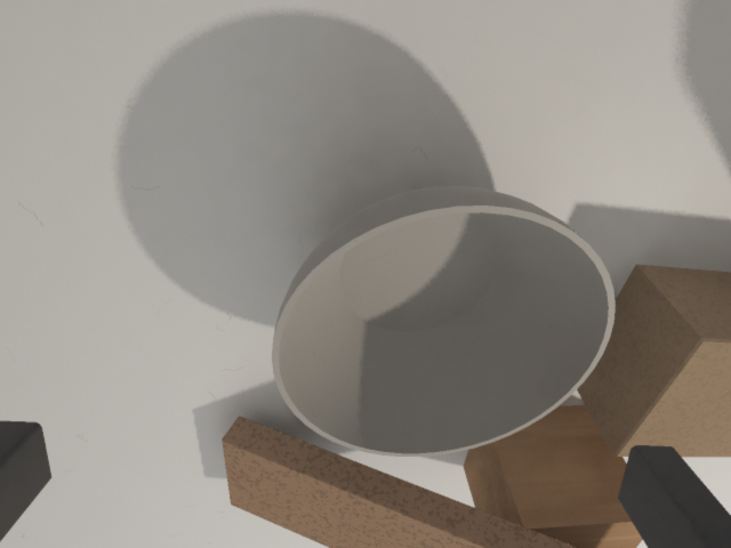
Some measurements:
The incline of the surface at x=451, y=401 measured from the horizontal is 67 deg.
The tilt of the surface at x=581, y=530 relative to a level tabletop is 2 deg.
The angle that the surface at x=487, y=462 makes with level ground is 90 deg.
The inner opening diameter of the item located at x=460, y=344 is 97 mm.
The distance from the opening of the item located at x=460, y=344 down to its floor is 40 mm.
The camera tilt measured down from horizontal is 52 deg.
